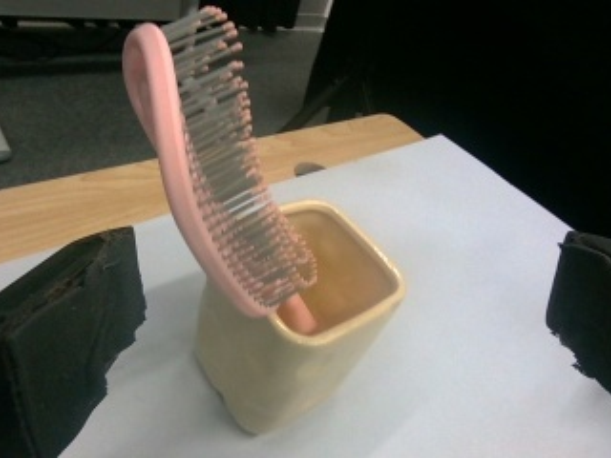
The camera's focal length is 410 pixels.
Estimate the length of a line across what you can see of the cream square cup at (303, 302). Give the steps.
Real size ≈ 12.5 cm
Edge pixels: (216, 390), (367, 239)
Size in the image = √((367 - 216)² + (390 - 239)²) = 214 px
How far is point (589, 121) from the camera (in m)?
0.89
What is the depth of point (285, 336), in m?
0.17
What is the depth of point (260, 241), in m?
0.14
